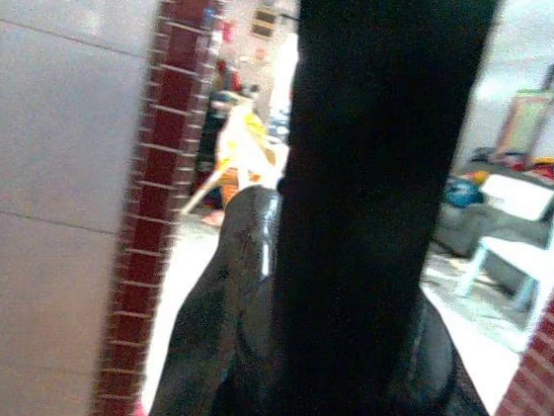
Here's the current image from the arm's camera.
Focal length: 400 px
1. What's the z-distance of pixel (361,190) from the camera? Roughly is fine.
Depth: 6cm.
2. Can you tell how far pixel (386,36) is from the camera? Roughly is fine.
Roughly 5cm from the viewpoint.
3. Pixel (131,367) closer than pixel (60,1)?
No.
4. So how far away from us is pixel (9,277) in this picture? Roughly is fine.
52cm from the camera.
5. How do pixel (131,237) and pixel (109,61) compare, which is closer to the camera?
Pretty sure it's pixel (109,61).
